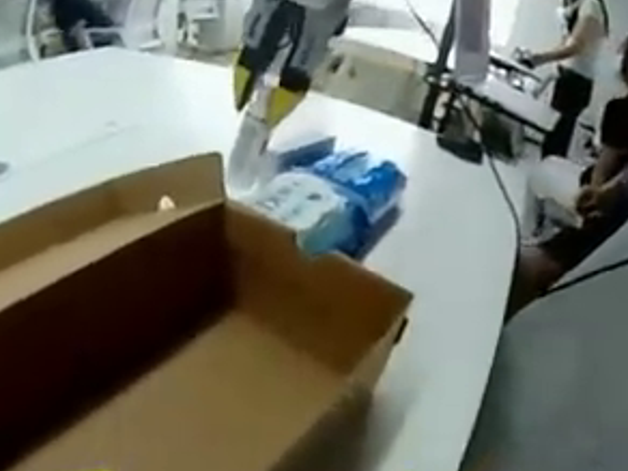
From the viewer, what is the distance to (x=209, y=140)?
25.43 inches

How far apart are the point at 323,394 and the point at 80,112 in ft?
2.100

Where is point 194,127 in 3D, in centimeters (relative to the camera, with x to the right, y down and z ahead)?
(-18.2, -17.1, 68.3)

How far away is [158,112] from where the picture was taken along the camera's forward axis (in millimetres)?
722

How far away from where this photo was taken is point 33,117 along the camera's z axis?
0.640 metres

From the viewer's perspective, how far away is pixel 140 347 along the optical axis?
29.5cm

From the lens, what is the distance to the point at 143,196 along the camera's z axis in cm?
38.6

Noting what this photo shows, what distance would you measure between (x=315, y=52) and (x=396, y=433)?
1.019 feet

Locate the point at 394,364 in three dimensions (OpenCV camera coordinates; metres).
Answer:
(0.065, 0.099, 0.344)

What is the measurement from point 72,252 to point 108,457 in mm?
190

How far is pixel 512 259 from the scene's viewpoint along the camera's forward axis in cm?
53.8

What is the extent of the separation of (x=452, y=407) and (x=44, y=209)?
0.377 meters

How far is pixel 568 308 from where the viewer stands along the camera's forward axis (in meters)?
0.328

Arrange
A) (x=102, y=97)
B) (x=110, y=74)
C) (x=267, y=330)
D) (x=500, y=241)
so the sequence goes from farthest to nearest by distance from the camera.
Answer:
(x=110, y=74) → (x=102, y=97) → (x=500, y=241) → (x=267, y=330)

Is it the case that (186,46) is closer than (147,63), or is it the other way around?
(147,63)

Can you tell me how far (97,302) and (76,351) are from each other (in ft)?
0.113

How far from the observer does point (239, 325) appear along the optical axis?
1.113 ft

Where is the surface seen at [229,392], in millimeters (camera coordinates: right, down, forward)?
(-55, 104, 285)

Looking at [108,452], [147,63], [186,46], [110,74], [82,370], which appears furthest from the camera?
[186,46]

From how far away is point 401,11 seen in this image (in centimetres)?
445.9

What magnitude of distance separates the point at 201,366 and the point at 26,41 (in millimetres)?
2892

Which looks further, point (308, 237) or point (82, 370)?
point (308, 237)
